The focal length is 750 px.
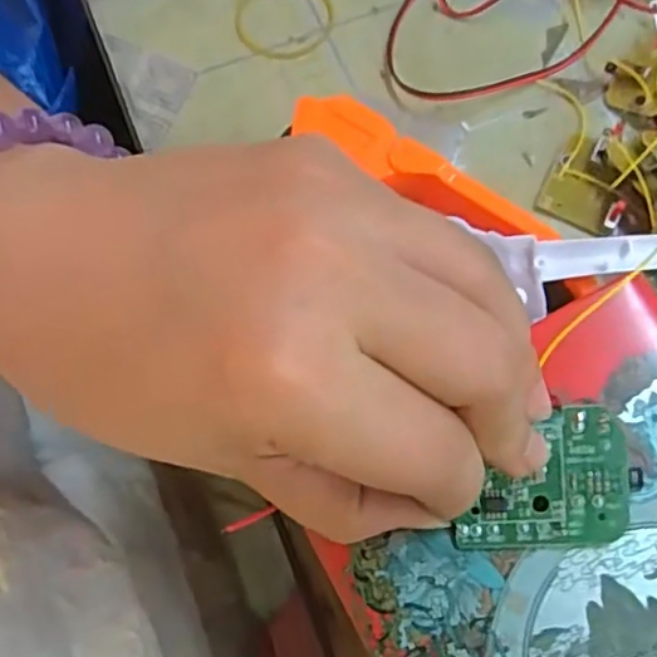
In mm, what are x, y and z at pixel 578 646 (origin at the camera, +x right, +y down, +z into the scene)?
(60, 75, 170)

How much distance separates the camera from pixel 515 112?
34.2 centimetres

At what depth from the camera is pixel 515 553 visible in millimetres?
180

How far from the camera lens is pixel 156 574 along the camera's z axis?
12.96 inches

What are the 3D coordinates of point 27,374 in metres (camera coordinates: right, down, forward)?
(-0.063, 0.010, 0.163)

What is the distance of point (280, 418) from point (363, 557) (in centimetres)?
7.0

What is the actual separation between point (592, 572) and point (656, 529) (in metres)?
0.020

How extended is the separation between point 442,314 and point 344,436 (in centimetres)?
2.9

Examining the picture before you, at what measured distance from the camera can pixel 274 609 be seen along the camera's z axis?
0.468m

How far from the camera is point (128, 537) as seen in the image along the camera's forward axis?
332 millimetres

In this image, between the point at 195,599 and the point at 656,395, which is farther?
the point at 195,599

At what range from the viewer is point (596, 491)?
177 mm

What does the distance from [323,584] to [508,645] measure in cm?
10.7

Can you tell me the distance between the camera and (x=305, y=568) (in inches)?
10.63

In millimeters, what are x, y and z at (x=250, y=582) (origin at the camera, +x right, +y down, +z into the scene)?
(-47, 159, 466)

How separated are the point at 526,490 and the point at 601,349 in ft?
0.150

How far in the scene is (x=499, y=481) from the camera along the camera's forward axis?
180 millimetres

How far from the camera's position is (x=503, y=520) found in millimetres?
180

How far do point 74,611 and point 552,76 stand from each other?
0.991ft
